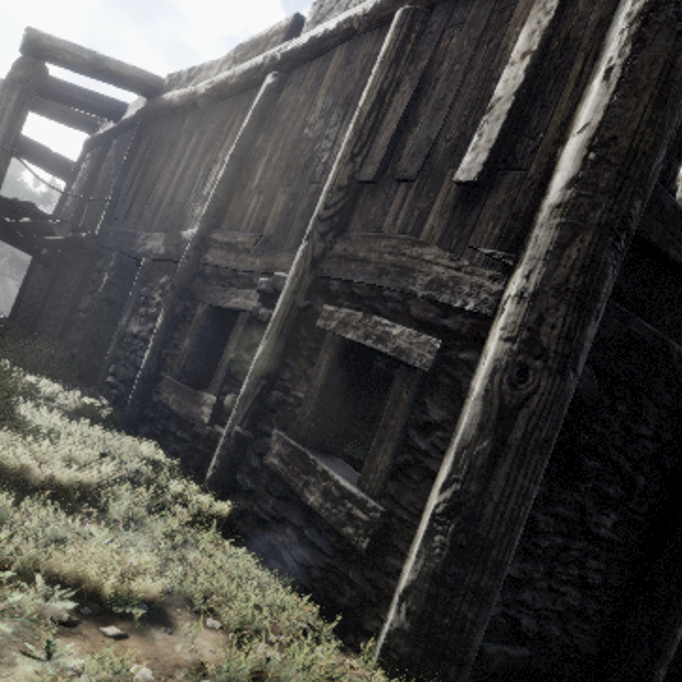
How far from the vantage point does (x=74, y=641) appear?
7.76 ft

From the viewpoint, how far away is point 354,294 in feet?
16.5

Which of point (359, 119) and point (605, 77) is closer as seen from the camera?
point (605, 77)

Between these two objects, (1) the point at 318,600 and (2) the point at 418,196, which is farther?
(2) the point at 418,196

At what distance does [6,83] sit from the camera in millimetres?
10710

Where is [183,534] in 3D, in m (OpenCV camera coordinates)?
(-1.18, 1.45, 4.23)

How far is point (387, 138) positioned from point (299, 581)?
3.66 metres

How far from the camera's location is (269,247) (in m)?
6.44

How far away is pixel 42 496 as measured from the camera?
3.63 m

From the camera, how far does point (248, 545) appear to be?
15.2ft

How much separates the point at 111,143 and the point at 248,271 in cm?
858

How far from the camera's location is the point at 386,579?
3621mm

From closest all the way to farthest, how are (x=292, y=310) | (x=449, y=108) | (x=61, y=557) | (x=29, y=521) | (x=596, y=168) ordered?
(x=61, y=557) → (x=29, y=521) → (x=596, y=168) → (x=449, y=108) → (x=292, y=310)

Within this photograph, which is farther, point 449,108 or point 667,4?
point 449,108

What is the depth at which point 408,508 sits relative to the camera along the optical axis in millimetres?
3738

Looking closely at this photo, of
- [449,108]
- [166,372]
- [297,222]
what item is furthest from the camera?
[166,372]

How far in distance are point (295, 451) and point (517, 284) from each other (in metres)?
1.99

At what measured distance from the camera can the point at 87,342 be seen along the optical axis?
9705 mm

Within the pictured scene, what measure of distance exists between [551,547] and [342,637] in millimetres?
1636

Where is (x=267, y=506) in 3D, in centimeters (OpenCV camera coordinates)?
(-60, 134, 468)

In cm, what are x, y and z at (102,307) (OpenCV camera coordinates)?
(-399, -54, 980)

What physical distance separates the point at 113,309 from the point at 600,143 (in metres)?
8.05

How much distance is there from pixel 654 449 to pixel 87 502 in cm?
430
